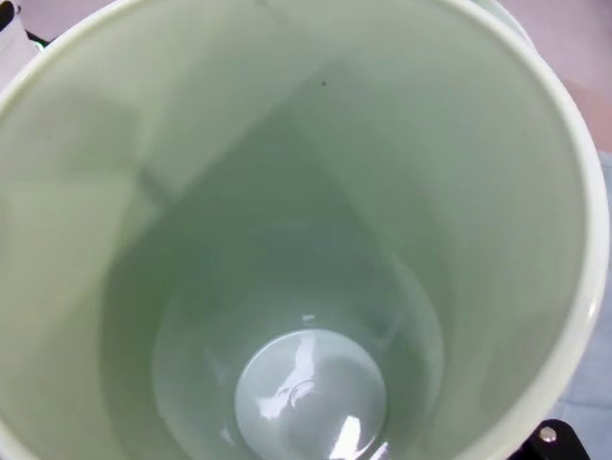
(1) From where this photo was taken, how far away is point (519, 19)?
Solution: The depth of point (519, 19) is 193.4 cm.
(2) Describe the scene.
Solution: The camera looks down into a pale green, round container that fills most of the view. Its inside is smooth, with shadows on the walls and bright reflections at the bottom. Small areas of pinkish and light blue surface show around its edges, along with a black part at the lower right.
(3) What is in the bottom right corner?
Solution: A black part with a shiny screw
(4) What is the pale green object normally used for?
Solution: It is normally used for holding things, such as liquids.
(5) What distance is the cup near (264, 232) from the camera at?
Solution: The depth at the cup near (264, 232) is 14.7 cm.
